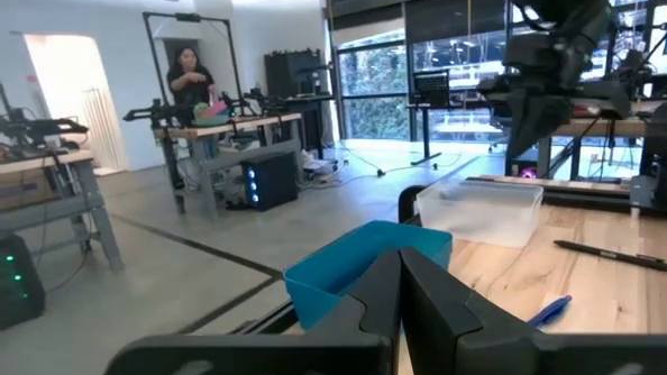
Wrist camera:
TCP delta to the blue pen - Right: 19.5 cm, down: 18.7 cm, forward: 22.8 cm
